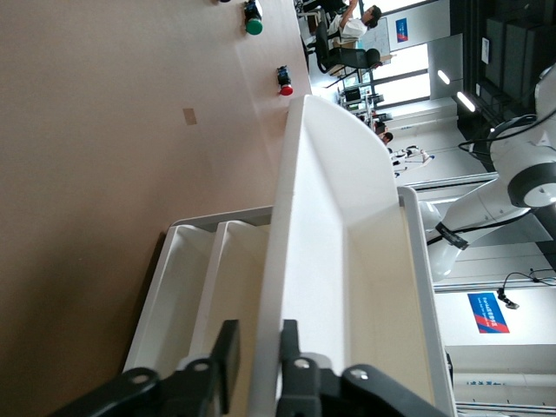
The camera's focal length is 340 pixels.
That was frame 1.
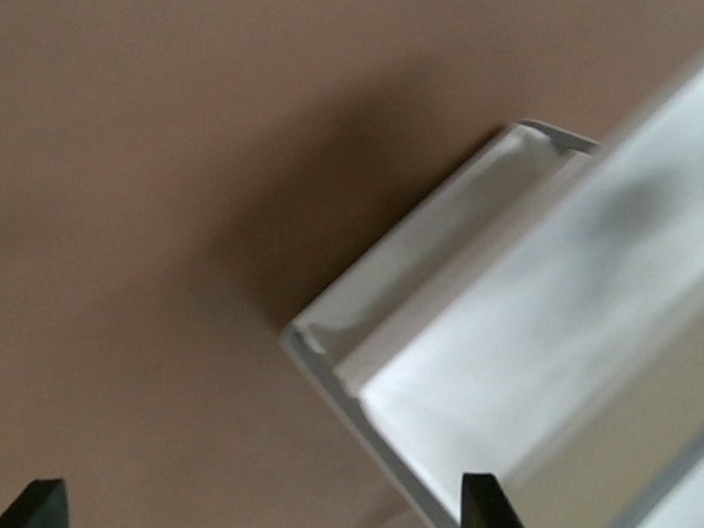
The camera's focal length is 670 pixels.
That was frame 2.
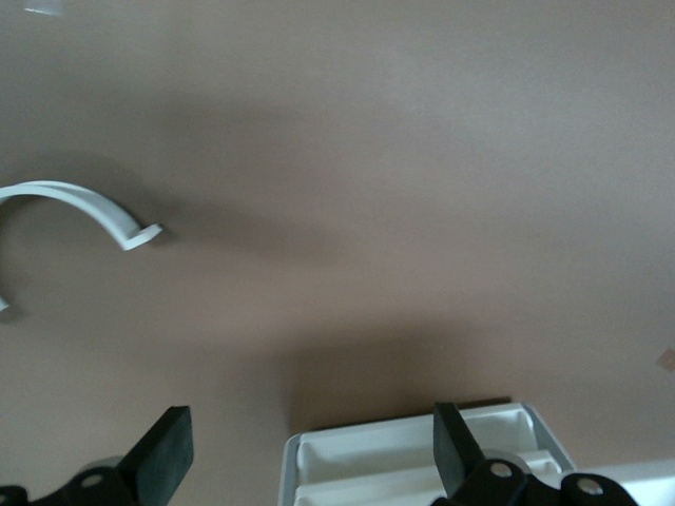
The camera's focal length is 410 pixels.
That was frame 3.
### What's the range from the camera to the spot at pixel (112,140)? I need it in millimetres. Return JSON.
{"result_mm": 338}

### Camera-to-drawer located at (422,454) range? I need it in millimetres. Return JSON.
{"result_mm": 445}

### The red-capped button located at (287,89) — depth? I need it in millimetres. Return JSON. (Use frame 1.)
{"result_mm": 934}

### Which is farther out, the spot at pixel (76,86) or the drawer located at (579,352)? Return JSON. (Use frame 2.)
{"result": "drawer located at (579,352)"}

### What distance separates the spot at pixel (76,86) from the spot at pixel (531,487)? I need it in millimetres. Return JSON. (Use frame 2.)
{"result_mm": 362}

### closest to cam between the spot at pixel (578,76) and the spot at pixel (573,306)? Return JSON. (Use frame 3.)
{"result": "spot at pixel (578,76)"}

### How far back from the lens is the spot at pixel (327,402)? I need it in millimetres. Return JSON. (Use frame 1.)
{"result_mm": 107}

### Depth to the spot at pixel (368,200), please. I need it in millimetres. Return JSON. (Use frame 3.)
{"result_mm": 370}

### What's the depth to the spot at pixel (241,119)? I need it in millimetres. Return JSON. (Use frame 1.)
{"result_mm": 672}

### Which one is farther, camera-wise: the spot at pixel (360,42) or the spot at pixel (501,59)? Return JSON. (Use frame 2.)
{"result": "spot at pixel (501,59)"}

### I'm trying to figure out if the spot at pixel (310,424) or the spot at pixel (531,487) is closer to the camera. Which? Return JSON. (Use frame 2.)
{"result": "spot at pixel (531,487)"}

